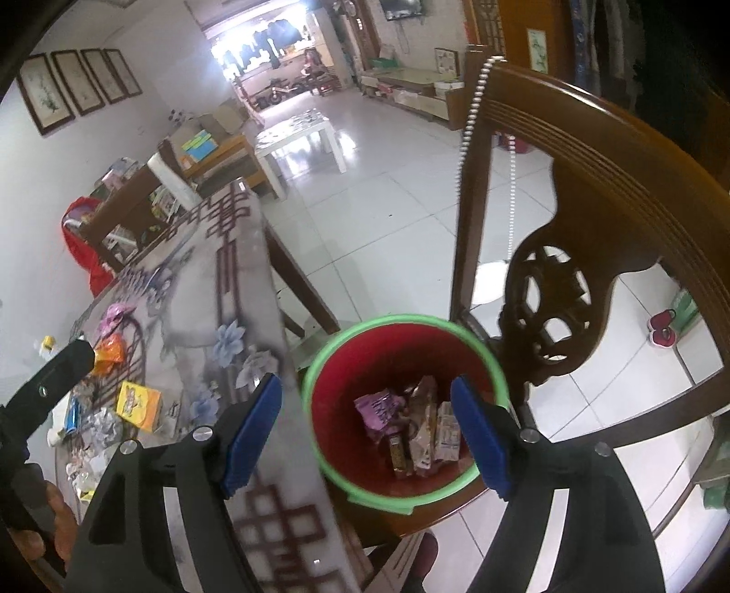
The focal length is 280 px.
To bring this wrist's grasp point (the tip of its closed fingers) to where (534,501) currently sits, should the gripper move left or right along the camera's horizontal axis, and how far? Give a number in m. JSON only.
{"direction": "right", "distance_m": 0.039}

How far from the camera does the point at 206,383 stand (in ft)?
0.970

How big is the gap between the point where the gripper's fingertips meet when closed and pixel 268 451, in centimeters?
17.2

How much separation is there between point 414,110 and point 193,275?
2.709 meters

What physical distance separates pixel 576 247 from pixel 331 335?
1024 millimetres

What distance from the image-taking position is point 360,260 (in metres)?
1.351

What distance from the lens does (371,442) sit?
46.0 centimetres

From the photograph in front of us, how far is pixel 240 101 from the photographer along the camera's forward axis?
8.321 ft

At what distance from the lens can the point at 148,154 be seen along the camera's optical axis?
5.166ft

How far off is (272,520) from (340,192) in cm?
182.3

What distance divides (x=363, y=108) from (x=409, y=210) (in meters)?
2.233

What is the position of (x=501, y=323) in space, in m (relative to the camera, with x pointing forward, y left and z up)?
(0.399, -0.210, -0.025)

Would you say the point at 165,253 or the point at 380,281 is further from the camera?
the point at 380,281

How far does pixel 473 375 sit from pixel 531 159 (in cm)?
186.7

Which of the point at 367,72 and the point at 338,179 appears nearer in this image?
the point at 338,179

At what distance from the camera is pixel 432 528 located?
672 millimetres

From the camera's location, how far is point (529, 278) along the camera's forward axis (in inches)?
12.27

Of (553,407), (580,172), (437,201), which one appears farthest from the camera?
(437,201)

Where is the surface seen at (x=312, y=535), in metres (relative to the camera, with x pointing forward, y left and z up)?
(0.184, 0.047, -0.200)

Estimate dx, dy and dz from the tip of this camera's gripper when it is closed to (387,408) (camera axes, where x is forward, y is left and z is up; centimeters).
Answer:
(31.5, -3.6, -12.9)

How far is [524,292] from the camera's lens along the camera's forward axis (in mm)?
324

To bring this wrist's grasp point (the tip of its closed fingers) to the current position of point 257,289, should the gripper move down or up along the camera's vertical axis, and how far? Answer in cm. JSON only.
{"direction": "up", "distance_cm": 6.2}

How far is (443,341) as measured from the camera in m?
0.364

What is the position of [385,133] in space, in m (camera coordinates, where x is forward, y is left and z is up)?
(2.127, -0.175, 1.534)

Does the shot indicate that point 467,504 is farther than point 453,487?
Yes

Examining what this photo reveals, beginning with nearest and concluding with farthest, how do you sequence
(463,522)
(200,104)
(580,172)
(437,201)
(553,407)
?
(580,172) < (463,522) < (553,407) < (437,201) < (200,104)
